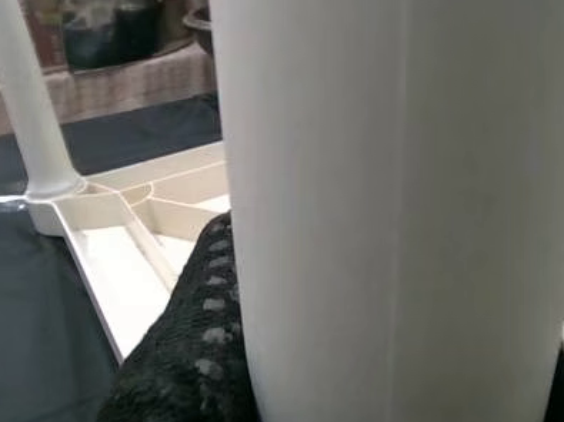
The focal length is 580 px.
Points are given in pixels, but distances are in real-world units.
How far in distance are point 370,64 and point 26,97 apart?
0.457 meters

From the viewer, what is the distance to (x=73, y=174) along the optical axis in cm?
49.2

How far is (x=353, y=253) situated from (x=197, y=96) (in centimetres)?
75.1

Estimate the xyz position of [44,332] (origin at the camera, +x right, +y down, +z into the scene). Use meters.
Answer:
(-0.150, 0.077, 0.379)

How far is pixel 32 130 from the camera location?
0.463 meters

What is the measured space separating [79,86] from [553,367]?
43.04 inches

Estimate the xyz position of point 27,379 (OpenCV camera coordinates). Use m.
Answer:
(-0.145, 0.096, 0.342)

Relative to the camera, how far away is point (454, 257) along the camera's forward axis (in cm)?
5.7

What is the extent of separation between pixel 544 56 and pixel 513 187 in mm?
13

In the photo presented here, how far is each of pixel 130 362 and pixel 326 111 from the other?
3.4 centimetres

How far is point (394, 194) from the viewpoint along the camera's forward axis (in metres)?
0.055

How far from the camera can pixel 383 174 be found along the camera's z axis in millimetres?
55

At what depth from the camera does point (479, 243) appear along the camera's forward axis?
0.056m

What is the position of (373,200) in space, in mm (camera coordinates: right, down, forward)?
(9, -1, 56)

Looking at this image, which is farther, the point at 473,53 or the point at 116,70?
the point at 116,70

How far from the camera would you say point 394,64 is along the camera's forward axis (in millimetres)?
50

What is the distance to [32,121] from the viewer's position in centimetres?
46.1

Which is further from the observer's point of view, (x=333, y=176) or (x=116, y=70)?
(x=116, y=70)

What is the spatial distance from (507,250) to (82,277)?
1.314ft

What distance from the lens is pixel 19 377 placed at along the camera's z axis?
1.135 ft
